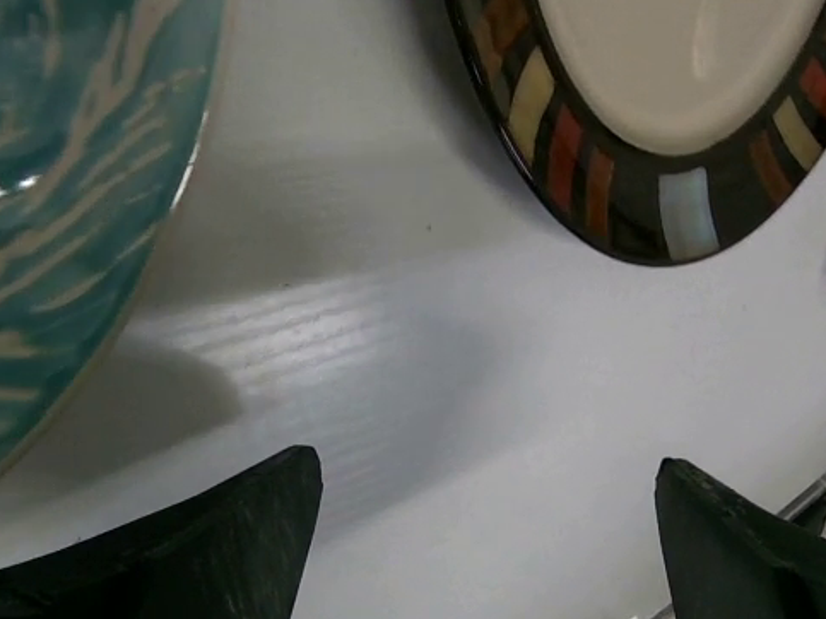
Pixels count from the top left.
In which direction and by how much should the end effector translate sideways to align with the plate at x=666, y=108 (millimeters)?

right 52 millimeters

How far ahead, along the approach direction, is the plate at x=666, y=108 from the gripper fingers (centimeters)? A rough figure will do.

11 centimeters

